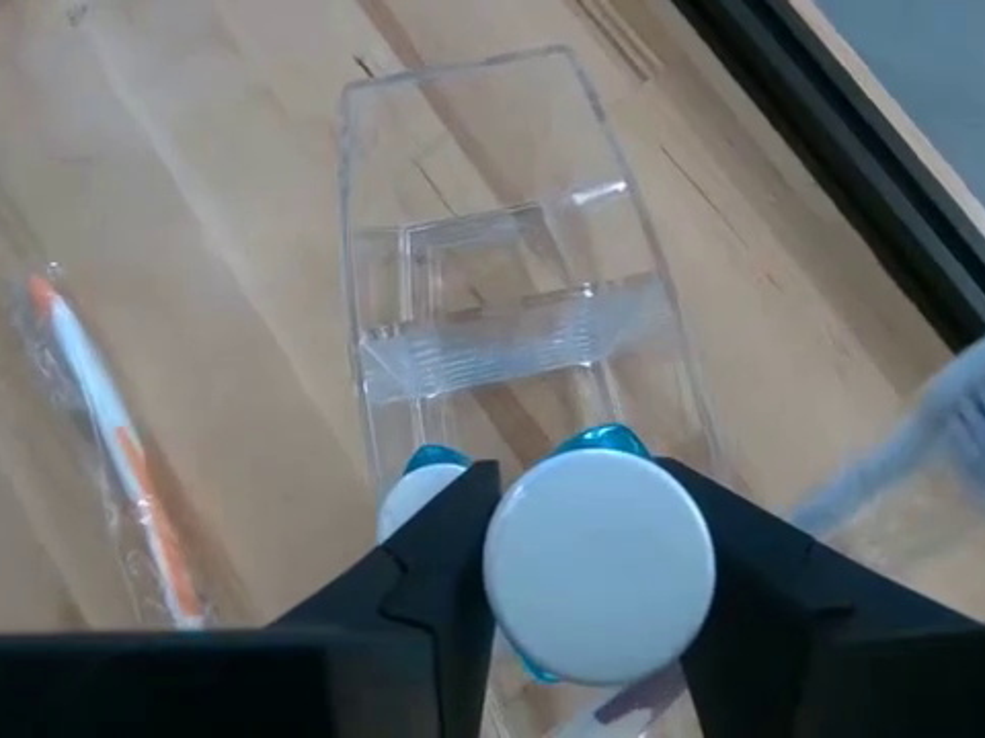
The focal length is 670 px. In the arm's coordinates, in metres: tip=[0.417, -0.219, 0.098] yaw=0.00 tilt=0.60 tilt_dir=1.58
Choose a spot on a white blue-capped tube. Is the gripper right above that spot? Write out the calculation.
White blue-capped tube: at (598, 554)
Spot straight below the gripper: (583, 480)
Error right in the image ≈ -0.003 m
Error up in the image ≈ -0.011 m
Image right, in the arm's axes = (cos(yaw), sin(yaw)) = (cos(0.00), sin(0.00)) = (1.000, 0.000)
Image up, in the arm's axes = (-sin(yaw), cos(yaw)) = (0.000, 1.000)
Move = error right · image right + error up · image up = -0.003 · (1.000, 0.000) + (-0.011) · (0.000, 1.000) = (-0.003, -0.011) m
Goal = tip + move = (0.417, -0.219) + (-0.003, -0.011) = (0.414, -0.230) m
Length of the move = √((-0.003)² + (-0.011)²) = 0.011 m
Lined up (within 0.02 m)? 0.011 < 0.02, so yes
